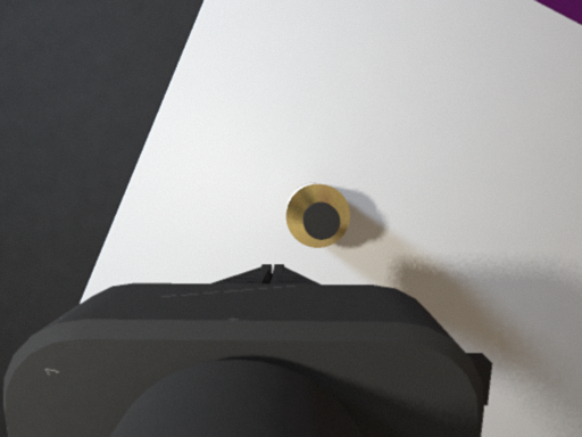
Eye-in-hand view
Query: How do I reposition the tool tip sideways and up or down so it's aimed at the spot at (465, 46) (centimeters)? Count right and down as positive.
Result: (+20.2, -18.8)
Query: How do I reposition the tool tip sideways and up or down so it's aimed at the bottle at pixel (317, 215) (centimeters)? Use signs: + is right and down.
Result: (+3.0, -1.8)
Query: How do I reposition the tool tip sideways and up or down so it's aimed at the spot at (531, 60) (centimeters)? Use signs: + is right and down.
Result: (+27.7, -17.3)
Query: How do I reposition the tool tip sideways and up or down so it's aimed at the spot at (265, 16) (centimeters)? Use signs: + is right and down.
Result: (-2.1, -22.0)
